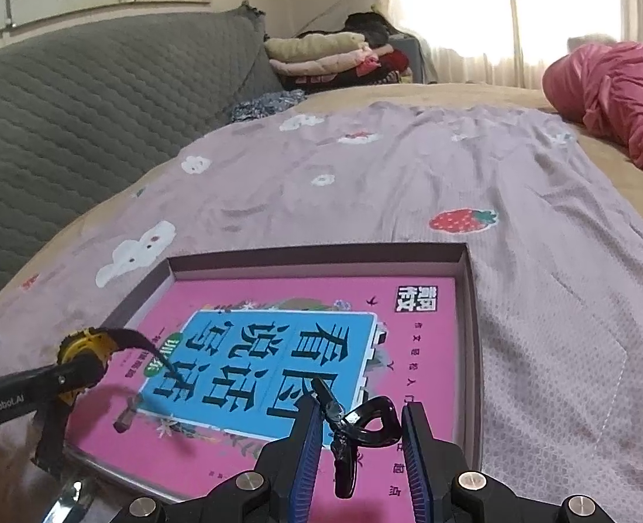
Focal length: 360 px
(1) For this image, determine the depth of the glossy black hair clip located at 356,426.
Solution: 109 millimetres.
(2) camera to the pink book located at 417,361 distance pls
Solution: 212 millimetres.
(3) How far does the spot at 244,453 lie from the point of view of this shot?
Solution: 181 millimetres.
